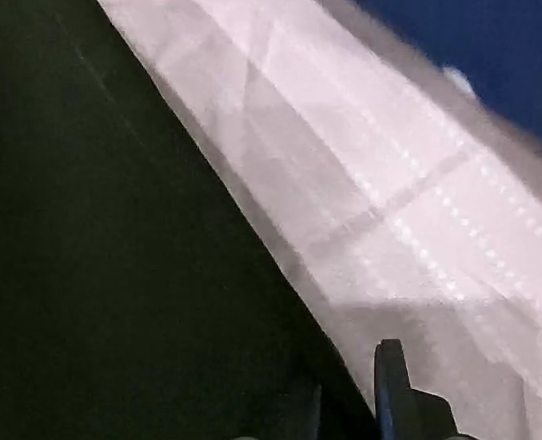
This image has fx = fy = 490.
Give me the depth of pixel 396,108.
1) 9 centimetres
2) 21 centimetres
3) 4 centimetres
4) 45 centimetres
2) 21 centimetres
Give me the depth of pixel 178,20.
1) 7 centimetres
2) 26 centimetres
3) 14 centimetres
4) 4 centimetres
2) 26 centimetres
Give me the depth of pixel 147,64.
1) 46 centimetres
2) 26 centimetres
3) 14 centimetres
2) 26 centimetres
Give me the depth of pixel 229,144.
1) 12 centimetres
2) 23 centimetres
2) 23 centimetres
Give me the depth of pixel 528,233.
1) 8 centimetres
2) 17 centimetres
2) 17 centimetres
Give me the depth of pixel 441,290.
1) 18 centimetres
2) 32 centimetres
3) 103 centimetres
4) 57 centimetres
1) 18 centimetres
Estimate the distance between the camera and pixel 401,217.
1) 10 centimetres
2) 35 centimetres
3) 19 centimetres
4) 66 centimetres
3) 19 centimetres
what is distance between pixel 528,233 and pixel 396,108
1) 8 centimetres
2) 4 centimetres
1) 8 centimetres
